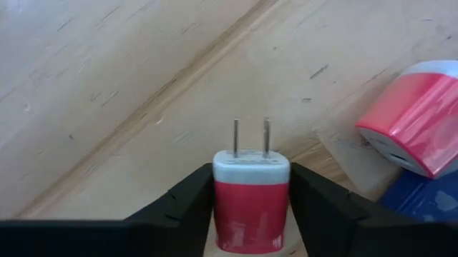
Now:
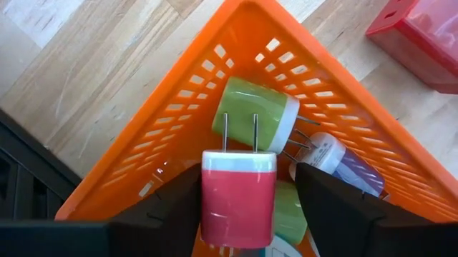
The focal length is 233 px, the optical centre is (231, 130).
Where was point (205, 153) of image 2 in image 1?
moved
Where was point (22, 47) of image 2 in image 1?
out of view
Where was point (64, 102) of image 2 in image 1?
out of view
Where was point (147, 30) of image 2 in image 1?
out of view
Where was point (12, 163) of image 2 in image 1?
out of view
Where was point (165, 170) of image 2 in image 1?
out of view
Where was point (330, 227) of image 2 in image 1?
on the gripper
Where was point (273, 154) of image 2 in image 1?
moved
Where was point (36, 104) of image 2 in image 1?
out of view
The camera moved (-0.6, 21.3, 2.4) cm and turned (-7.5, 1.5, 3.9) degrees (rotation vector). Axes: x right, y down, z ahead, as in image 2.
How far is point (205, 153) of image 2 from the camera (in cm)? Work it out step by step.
Match in image 1: it moved, so can't triangulate
Estimated depth ≈ 8.8 cm
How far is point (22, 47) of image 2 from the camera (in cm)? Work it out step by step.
Match in image 1: out of view, so can't triangulate
Estimated depth ≈ 12.6 cm
